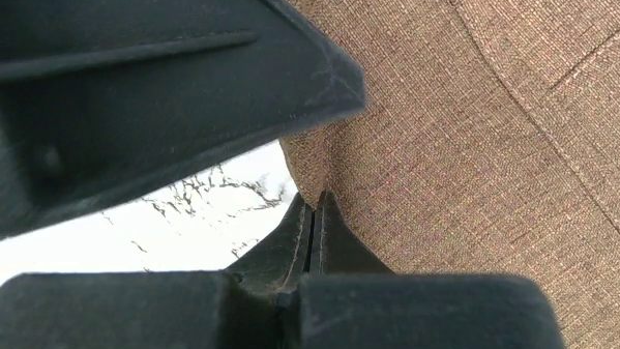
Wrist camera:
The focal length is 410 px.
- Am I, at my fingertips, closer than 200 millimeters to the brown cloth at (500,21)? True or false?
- true
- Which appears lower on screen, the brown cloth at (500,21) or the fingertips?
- the fingertips
